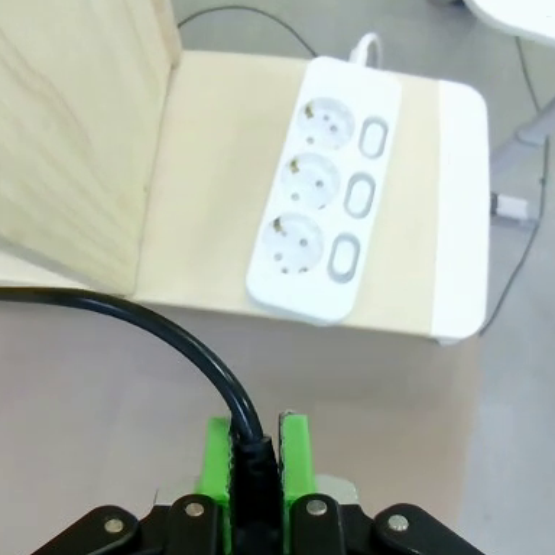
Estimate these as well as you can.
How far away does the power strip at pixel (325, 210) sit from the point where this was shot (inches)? 12.6 inches
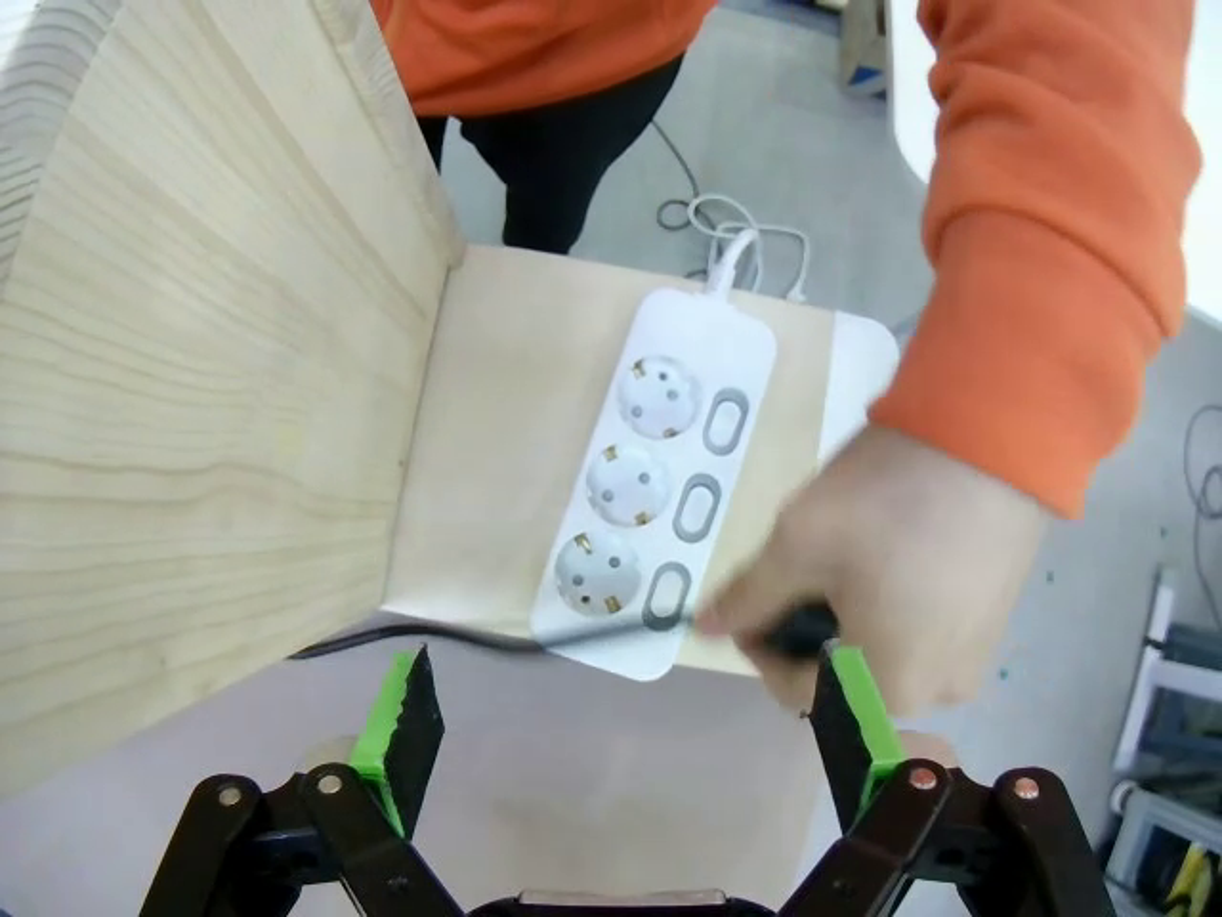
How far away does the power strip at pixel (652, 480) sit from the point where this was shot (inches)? 12.2 inches
